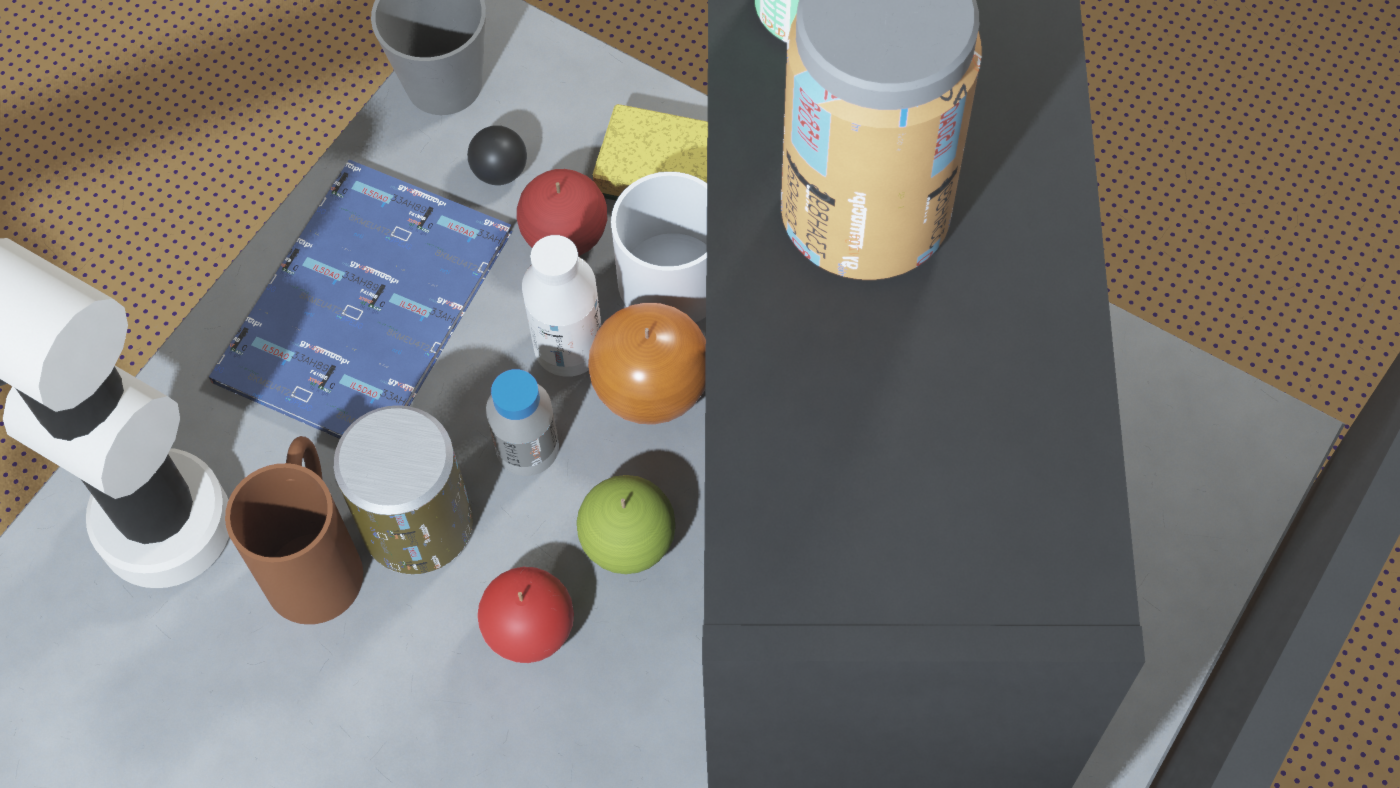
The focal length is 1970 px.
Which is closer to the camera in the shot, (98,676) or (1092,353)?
(1092,353)

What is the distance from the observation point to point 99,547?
1.271 metres

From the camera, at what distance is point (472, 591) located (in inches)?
50.75

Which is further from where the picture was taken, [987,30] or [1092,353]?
[987,30]

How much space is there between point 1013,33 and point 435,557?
1.923 feet

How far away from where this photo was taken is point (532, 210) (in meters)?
1.357

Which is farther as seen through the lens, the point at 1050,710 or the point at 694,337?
the point at 694,337

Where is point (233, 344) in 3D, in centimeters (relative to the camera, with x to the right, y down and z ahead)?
(-32.3, -3.4, 136.2)

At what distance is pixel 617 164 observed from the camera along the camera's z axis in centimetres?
140.1

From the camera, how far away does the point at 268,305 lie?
1375 millimetres

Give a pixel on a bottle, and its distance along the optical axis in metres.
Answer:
[561, 306], 1.276 metres

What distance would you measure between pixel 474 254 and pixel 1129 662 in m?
0.766

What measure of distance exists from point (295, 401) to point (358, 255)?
12.0 centimetres

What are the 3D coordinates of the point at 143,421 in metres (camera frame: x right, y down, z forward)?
(-0.323, 0.016, 1.140)

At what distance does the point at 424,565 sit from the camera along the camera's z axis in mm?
1279

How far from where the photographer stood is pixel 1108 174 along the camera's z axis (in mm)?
2392

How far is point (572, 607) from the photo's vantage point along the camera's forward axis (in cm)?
124.9

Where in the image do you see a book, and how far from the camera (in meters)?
(361, 302), 1.375 meters

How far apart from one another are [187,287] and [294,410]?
106.6 centimetres
